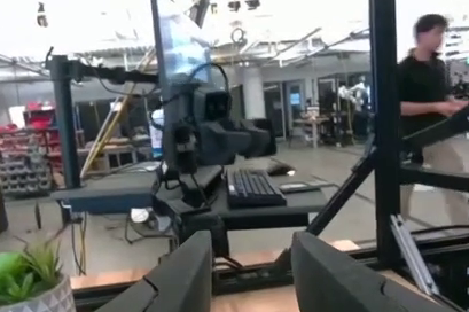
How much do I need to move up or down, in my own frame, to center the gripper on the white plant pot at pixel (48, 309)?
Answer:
Down: 25.7 centimetres
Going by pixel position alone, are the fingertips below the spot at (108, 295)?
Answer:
No
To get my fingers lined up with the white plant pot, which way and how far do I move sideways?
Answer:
Left: 22.8 centimetres
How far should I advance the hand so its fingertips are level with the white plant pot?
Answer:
Approximately 29.0 centimetres
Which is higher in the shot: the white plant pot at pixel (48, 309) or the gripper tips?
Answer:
The gripper tips
